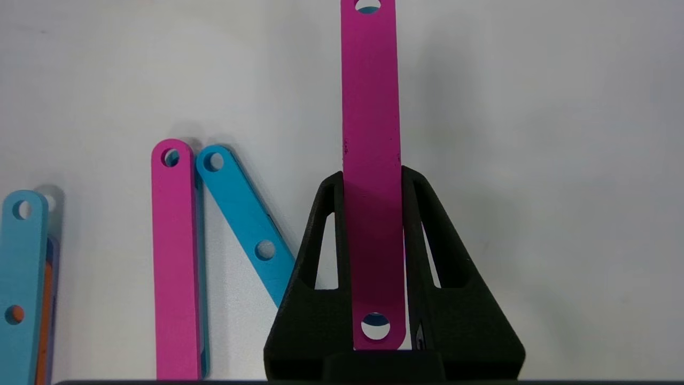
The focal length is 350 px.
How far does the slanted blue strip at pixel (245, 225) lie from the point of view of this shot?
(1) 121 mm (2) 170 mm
2
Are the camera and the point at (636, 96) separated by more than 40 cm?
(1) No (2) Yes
1
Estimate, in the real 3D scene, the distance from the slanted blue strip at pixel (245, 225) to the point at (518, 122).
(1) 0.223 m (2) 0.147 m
2
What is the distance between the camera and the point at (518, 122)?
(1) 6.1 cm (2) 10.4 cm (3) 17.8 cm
3
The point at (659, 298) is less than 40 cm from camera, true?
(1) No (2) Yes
2
